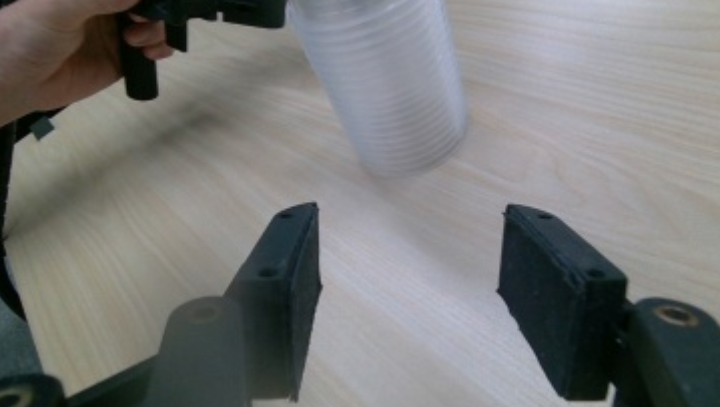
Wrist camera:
How far do you reckon the point at [580, 299] is from the point at [490, 347]? In centimeters, please. Roughly is fine. Answer: 10 cm.
How distant is the point at [688, 61] from the point at [670, 217]? In centimeters, please. Roughly is fine. Answer: 10 cm.
Depth estimate for the point at [580, 299], please. In centimeters, please. Roughly is fine. Answer: 7 cm.
